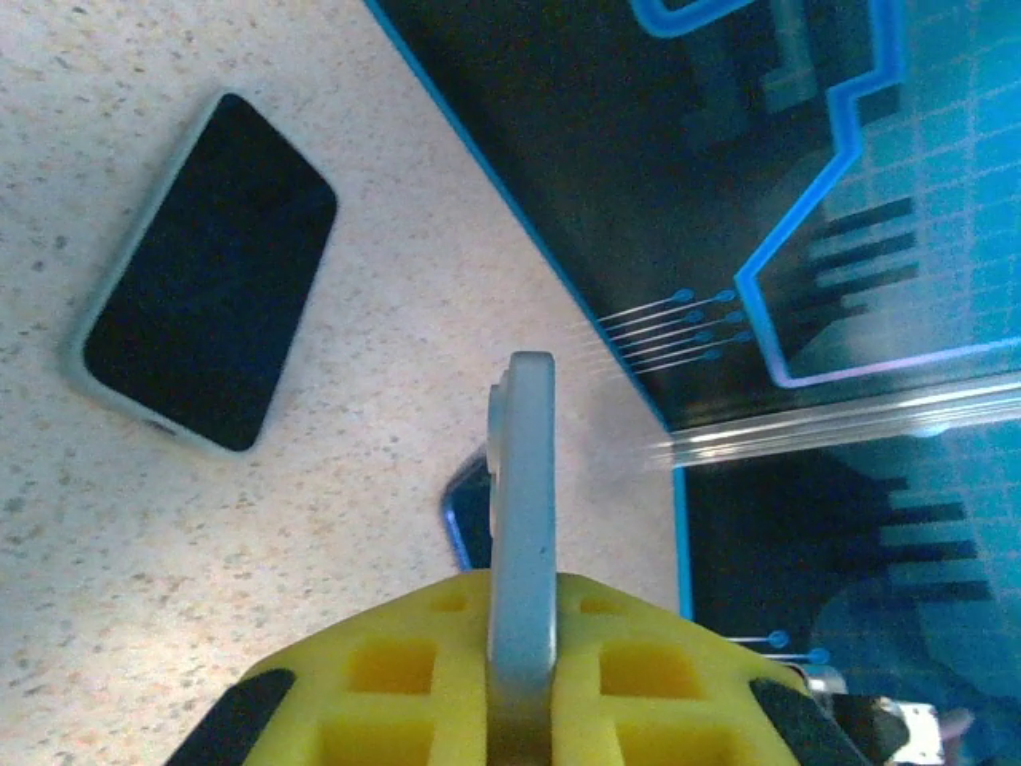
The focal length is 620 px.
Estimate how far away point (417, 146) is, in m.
0.409
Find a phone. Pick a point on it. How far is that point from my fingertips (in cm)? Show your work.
Where the fingertips would meet: pixel (518, 610), depth ≈ 9.3 cm
Phone: pixel (182, 342), depth ≈ 21.9 cm
Ahead = object depth - fingertip depth = 21.9 - 9.3 = 12.6 cm
Right of the fingertips ≈ -11.8 cm
Down from the fingertips ≈ -4.8 cm
Distance = sqrt(ahead^2 + right^2 + down^2) = sqrt(12.6^2 + (-11.8)^2 + (-4.8)^2) = 17.9 cm
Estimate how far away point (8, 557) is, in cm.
17.0
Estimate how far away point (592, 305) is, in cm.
66.8
